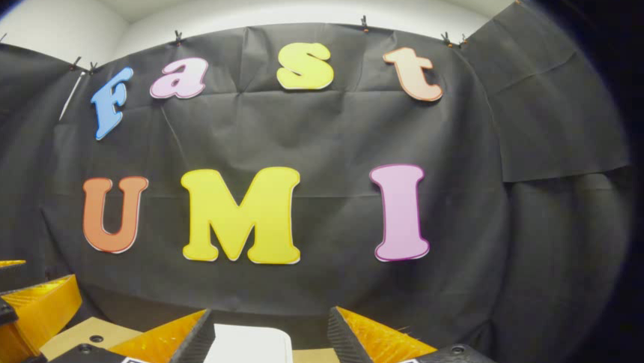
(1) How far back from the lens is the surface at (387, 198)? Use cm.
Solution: 65 cm
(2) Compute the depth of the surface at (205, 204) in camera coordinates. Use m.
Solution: 0.62 m
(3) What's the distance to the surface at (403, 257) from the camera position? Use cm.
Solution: 61 cm
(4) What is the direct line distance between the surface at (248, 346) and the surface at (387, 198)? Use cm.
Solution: 53 cm
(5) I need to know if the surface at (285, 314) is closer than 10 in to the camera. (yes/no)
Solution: no
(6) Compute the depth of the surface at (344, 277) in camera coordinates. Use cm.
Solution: 61 cm
